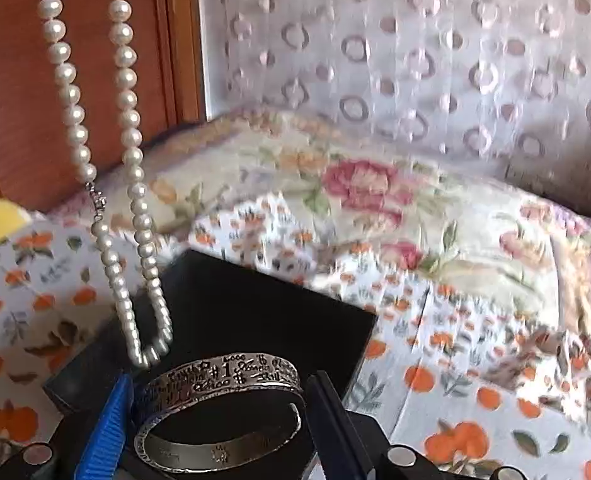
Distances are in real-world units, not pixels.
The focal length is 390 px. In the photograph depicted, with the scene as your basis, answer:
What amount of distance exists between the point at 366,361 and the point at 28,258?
31.5cm

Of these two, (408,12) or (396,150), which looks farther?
(408,12)

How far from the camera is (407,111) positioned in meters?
1.845

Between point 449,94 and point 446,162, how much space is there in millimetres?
356

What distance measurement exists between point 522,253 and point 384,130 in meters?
1.257

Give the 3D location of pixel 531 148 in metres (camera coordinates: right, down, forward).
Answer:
(1.195, -0.475, 1.643)

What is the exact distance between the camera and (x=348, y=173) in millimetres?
1088

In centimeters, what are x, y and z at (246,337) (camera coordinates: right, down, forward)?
(-3.0, 6.1, 23.8)

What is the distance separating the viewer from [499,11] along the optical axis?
137.4 cm

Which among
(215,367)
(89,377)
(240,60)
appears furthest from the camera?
(240,60)

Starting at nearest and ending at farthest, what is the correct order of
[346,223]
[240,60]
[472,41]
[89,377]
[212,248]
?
1. [89,377]
2. [212,248]
3. [346,223]
4. [472,41]
5. [240,60]

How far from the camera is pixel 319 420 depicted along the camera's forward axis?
97 millimetres

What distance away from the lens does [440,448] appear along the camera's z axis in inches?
7.59

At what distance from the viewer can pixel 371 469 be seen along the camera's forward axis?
70 millimetres

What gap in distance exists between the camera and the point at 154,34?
3.459 ft

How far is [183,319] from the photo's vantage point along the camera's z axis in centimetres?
24.2

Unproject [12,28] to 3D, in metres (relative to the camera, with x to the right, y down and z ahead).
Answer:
(-0.597, -0.513, 0.609)

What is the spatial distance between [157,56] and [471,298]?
1.118 m

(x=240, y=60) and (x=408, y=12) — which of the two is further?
(x=240, y=60)

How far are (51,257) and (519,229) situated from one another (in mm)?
1043

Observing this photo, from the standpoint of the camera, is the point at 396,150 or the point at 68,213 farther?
the point at 396,150

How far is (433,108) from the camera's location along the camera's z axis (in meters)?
1.780

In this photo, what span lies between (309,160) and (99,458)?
110.6 cm
